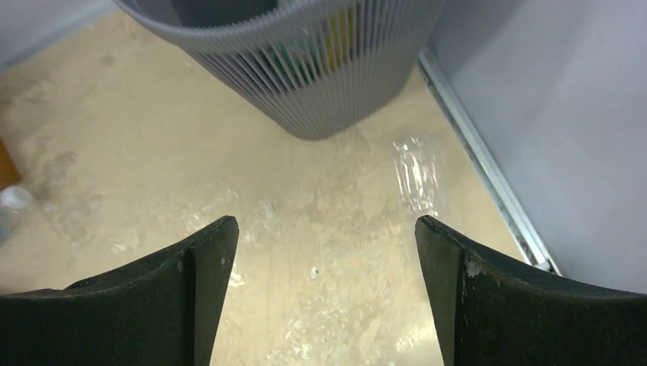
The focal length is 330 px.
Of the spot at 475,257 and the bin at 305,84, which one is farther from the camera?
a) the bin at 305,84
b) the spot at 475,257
a
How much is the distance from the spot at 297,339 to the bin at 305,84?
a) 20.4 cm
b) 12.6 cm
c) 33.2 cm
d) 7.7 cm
c
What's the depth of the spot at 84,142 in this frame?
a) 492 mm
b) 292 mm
a
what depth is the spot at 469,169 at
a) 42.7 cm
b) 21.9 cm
a
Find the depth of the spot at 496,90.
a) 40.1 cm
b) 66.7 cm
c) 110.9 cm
a
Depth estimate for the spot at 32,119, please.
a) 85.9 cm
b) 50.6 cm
b
